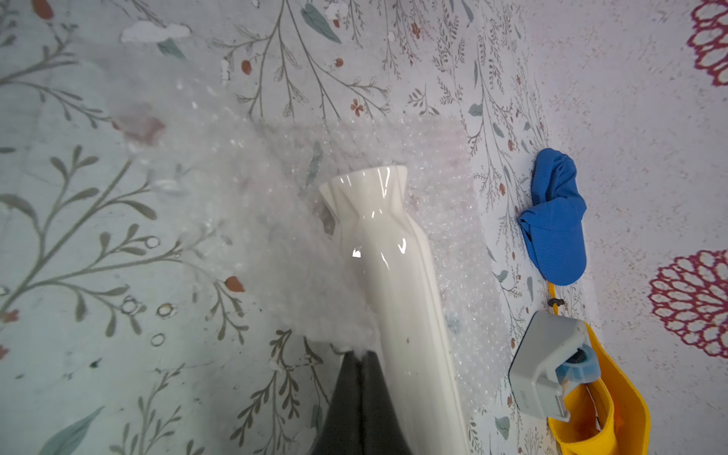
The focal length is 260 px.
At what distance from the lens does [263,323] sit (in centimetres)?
14.0

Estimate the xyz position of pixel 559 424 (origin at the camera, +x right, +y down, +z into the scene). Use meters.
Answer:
(0.249, 0.236, 0.319)

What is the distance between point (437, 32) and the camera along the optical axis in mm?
282

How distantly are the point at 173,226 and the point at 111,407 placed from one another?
7.2 cm

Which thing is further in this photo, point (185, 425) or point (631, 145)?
point (631, 145)

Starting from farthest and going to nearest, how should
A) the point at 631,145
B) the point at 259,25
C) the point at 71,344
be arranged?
the point at 631,145 > the point at 259,25 > the point at 71,344

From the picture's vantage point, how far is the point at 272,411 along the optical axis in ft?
0.452

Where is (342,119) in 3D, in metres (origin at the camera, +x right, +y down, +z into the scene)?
(-0.014, -0.072, 0.189)

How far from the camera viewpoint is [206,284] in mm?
127

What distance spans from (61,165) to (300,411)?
0.512ft

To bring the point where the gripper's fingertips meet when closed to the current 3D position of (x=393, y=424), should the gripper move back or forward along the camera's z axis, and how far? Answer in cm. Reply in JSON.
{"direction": "back", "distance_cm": 3.2}

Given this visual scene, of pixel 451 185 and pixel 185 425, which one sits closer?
pixel 185 425

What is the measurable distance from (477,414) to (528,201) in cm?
27.3

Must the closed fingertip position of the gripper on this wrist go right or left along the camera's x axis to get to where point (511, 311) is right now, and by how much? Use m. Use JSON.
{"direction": "right", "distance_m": 0.180}

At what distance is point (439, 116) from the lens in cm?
26.4

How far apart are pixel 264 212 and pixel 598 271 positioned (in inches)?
24.75

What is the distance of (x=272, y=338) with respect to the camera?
0.142 metres

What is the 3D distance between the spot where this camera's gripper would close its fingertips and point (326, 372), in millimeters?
76

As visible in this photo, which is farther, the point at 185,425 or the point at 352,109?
the point at 352,109

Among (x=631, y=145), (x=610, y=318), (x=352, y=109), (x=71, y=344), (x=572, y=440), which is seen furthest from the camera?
(x=610, y=318)

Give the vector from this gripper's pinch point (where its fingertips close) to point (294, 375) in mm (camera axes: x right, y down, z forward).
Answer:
(-39, 32, 52)

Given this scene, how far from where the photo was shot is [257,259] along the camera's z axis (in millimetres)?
142

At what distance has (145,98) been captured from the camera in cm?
12.1

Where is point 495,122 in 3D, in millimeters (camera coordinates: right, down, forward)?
(178, -125, 338)

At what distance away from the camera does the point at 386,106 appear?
0.720 ft

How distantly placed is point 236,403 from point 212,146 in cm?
12.4

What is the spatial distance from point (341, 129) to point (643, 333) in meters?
0.652
